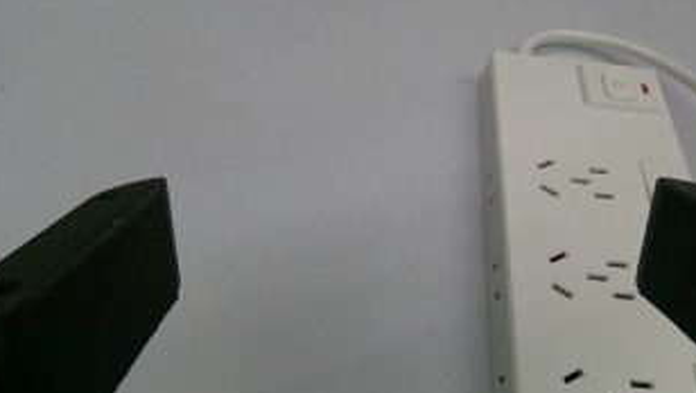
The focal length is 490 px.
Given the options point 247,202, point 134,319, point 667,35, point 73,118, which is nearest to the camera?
point 134,319

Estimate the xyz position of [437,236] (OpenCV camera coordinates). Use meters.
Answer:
(0.040, 0.017, 0.215)

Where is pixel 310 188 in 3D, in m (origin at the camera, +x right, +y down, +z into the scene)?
(-0.017, -0.004, 0.226)

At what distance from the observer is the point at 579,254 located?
7.27 inches

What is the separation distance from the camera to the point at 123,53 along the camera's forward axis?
267mm

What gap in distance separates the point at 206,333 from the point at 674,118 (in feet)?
0.847

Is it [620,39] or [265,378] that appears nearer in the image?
[265,378]

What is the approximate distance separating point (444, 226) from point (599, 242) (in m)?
0.064

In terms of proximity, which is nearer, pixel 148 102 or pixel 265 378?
pixel 265 378

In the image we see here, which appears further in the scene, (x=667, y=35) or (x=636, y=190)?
(x=667, y=35)

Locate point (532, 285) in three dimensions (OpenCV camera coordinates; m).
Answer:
(0.068, 0.033, 0.178)

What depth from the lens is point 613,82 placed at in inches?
9.08

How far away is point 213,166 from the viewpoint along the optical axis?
0.756 feet

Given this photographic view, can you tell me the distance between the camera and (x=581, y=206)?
0.196 metres

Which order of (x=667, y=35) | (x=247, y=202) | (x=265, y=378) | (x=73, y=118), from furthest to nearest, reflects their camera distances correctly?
1. (x=667, y=35)
2. (x=73, y=118)
3. (x=247, y=202)
4. (x=265, y=378)

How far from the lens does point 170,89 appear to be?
10.02 inches

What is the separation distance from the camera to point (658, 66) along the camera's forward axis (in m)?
0.258

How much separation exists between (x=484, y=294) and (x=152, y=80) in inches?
7.70

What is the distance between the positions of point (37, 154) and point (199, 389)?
0.447 feet

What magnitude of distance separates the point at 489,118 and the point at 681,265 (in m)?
0.155

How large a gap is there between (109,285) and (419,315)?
0.142 m

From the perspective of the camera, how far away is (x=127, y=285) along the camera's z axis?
0.256ft

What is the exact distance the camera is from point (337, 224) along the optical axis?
216 mm
